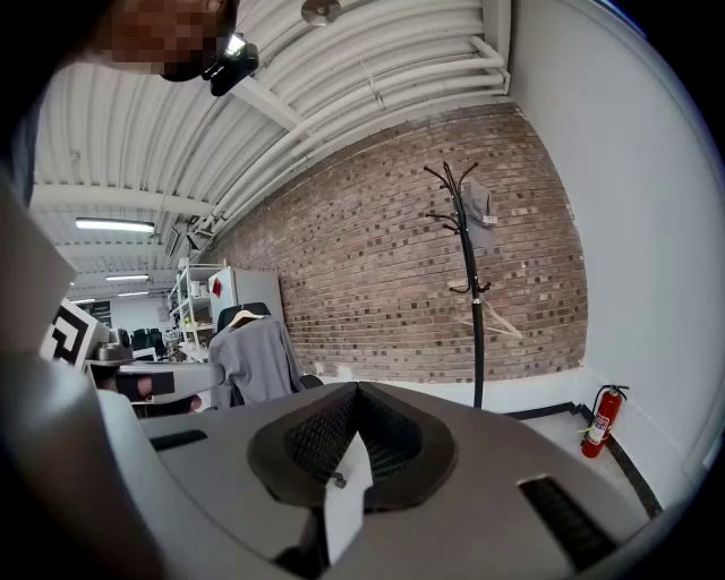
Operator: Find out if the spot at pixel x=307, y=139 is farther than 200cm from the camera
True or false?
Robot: False.
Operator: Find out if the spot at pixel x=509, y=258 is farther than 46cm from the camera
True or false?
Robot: True.
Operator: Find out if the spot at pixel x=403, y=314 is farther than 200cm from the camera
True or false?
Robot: False.
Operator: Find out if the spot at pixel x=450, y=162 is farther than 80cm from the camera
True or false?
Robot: True.
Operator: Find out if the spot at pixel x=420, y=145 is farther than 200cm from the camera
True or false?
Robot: False.
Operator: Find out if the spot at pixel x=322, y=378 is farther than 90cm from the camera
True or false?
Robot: True.
